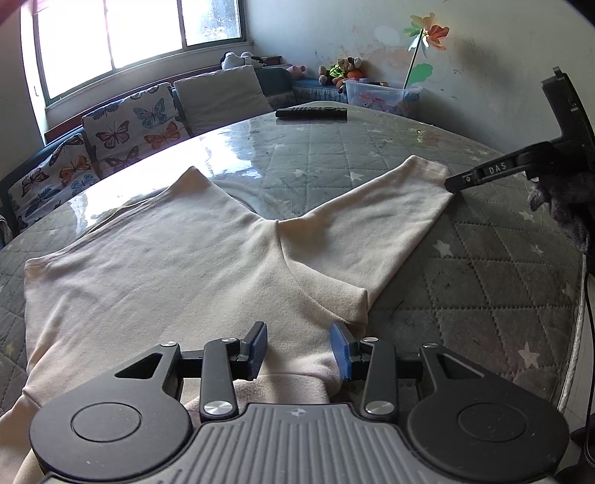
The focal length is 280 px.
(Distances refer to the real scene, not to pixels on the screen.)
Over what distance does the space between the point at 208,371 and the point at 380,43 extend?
201.0 cm

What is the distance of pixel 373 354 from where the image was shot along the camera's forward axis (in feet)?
0.30

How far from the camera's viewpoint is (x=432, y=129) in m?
0.51

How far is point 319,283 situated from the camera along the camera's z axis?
0.625 ft

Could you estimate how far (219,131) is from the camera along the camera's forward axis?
542 mm

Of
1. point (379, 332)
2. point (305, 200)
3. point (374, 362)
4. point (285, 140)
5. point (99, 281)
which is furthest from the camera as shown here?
point (285, 140)

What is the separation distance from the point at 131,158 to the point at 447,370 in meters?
1.74

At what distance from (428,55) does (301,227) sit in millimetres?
1625

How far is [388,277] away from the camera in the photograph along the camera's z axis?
0.662ft

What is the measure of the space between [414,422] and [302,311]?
13.2cm

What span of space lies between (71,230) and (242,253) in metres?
0.30

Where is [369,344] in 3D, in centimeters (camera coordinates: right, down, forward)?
(2.6, 3.1, 10.0)

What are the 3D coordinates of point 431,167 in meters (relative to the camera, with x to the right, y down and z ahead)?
(0.167, -0.120, 0.312)

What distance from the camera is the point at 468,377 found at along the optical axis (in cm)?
7.1

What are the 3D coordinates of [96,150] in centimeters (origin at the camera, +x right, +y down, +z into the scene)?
(-119.8, -65.6, 120.8)

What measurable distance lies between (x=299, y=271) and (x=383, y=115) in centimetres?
55.3

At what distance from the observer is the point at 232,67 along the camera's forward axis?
1.57 metres

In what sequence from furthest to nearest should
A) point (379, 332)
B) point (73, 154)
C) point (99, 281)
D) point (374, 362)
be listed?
point (73, 154), point (99, 281), point (379, 332), point (374, 362)

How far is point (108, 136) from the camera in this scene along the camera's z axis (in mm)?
1214

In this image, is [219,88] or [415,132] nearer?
[415,132]

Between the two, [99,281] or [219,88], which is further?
[219,88]

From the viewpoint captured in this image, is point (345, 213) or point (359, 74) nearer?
point (345, 213)

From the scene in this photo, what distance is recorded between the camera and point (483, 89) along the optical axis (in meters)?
1.04
